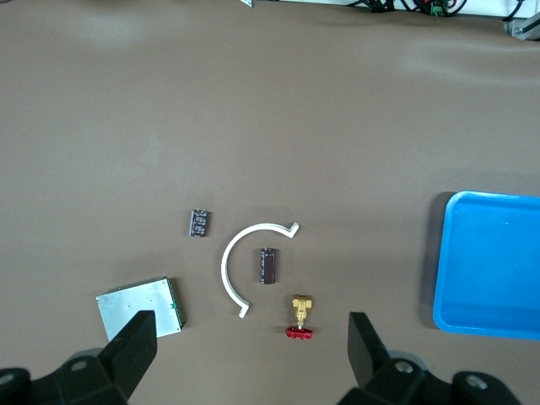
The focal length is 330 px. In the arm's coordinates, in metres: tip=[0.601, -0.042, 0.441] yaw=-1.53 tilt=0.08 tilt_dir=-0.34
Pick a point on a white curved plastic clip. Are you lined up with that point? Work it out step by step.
White curved plastic clip: pixel (261, 227)
Going straight down, the gripper lands at: (260, 236)
Error right in the image ≈ 0.002 m
Error up in the image ≈ 0.018 m
Image right, in the arm's axes = (cos(yaw), sin(yaw)) = (cos(-1.53), sin(-1.53)) = (0.041, -0.999)
Image up, in the arm's axes = (-sin(yaw), cos(yaw)) = (0.999, 0.041)
Move = error right * image right + error up * image up = 0.002 * (0.041, -0.999) + 0.018 * (0.999, 0.041) = (0.018, -0.001) m
Target = tip + move = (0.601, -0.042) + (0.018, -0.001) = (0.619, -0.043) m
Distance to move = sqrt(0.018^2 + (-0.001)^2) = 0.018 m
Lined up (within 0.02 m)? 0.018 < 0.02, so yes
